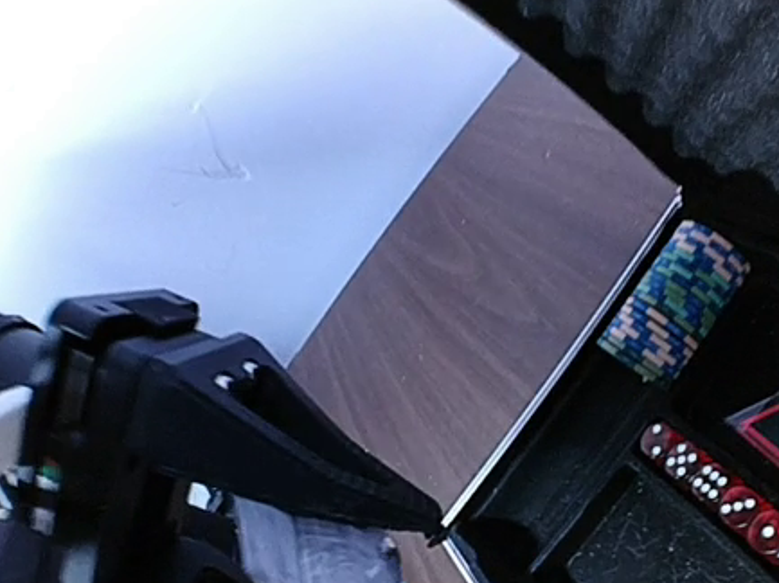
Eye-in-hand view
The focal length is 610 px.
The distance from the camera to the dice near (716, 486) is 21.6 centimeters.
The chips near (675, 301) and the dice near (716, 486) sit about 7.8 centimeters from each other.
A grasp on the chips near (675, 301) requires a jaw opening of about 3.7 centimeters.
Along the camera's viewing axis, the chips near (675, 301) is 24.3 centimeters out.
